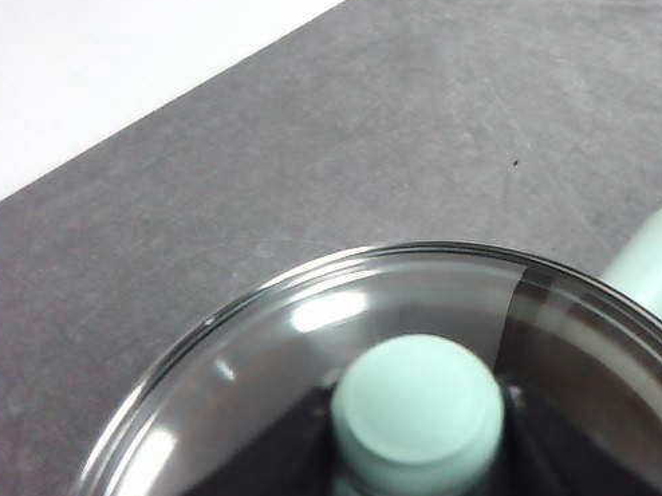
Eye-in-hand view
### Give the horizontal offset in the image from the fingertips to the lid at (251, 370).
Left 4.7 centimetres.

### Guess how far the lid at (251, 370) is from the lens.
About 16.7 centimetres.

